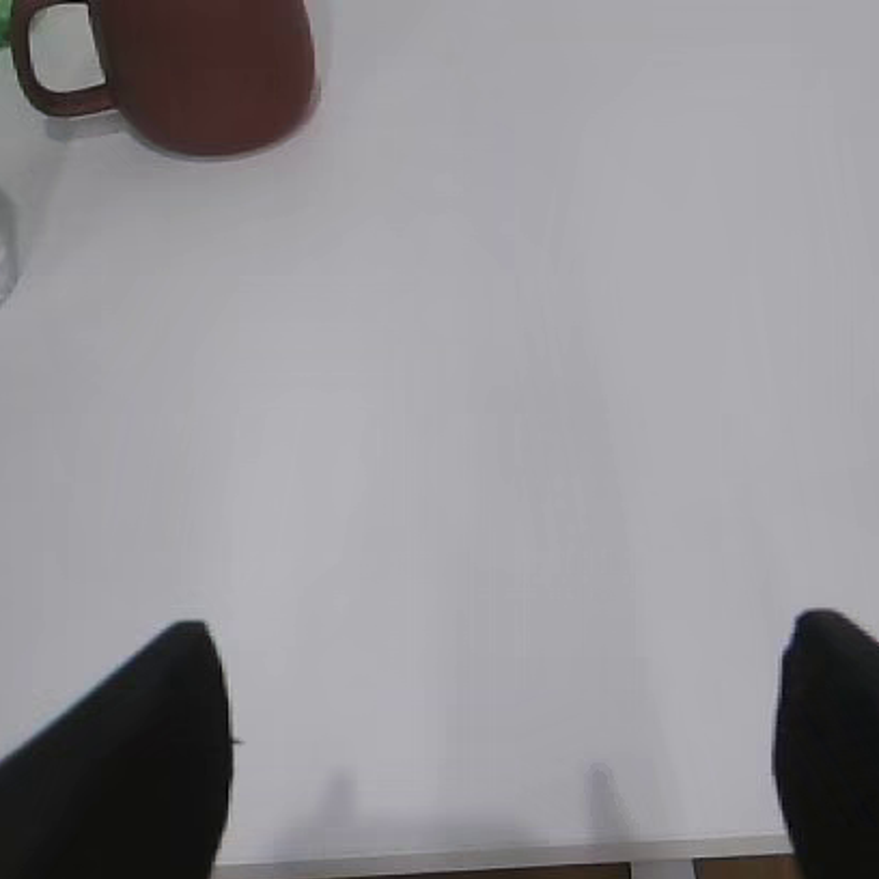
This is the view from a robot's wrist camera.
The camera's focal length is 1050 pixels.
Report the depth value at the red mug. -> 41.0 centimetres
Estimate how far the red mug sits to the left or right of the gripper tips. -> left: 10.9 centimetres
